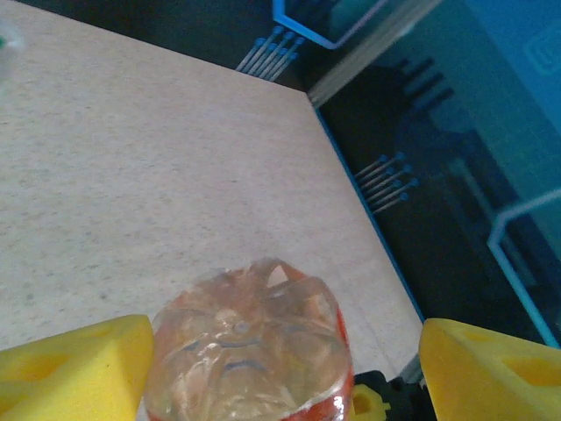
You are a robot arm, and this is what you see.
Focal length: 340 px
Prompt: Could you estimate how far point (107, 250) is from the camera? Use centimeters. A rough figure will do. Reply in plain English.
Response: Point (107, 250) sits about 38 cm away.

Prompt: From the camera's point of view, is point (159, 159) or point (531, 193) farther away? Reply in plain English.
Response: Point (531, 193) is the farther one.

Prompt: From where this photo was taken, how far away is point (245, 50)? Use centimeters. A rough figure will do. Reply in plain English.
Response: About 71 cm.

Prompt: Point (500, 13) is how far from the camera? Use centimeters. A rough figure will do. Reply in plain English.
Response: I'd estimate 68 cm.

